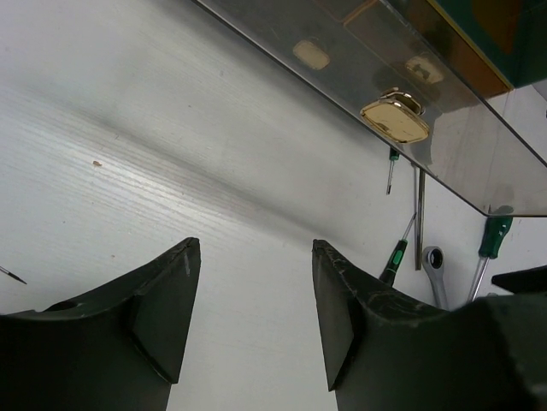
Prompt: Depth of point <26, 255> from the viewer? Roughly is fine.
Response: 26 centimetres

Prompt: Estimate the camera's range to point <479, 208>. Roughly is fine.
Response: 27 centimetres

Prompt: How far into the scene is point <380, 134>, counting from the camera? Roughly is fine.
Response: 20 centimetres

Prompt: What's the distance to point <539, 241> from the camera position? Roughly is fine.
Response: 65 centimetres

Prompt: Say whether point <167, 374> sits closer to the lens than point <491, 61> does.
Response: Yes

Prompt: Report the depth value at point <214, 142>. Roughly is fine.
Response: 34 centimetres

